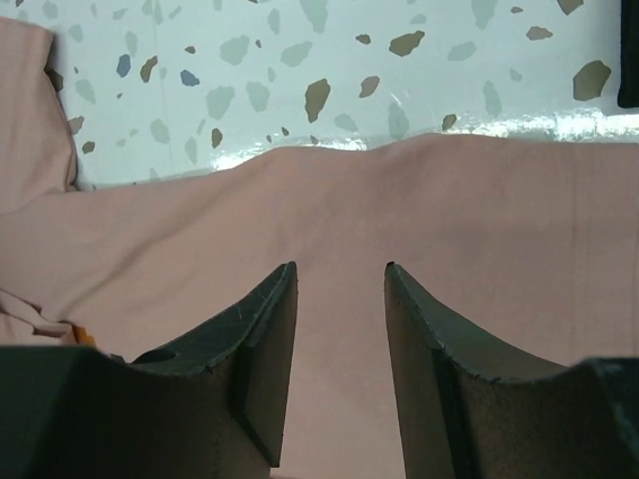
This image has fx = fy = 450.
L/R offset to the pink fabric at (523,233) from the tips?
Right: 3.7 inches.
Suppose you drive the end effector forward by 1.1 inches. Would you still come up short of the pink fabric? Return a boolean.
True
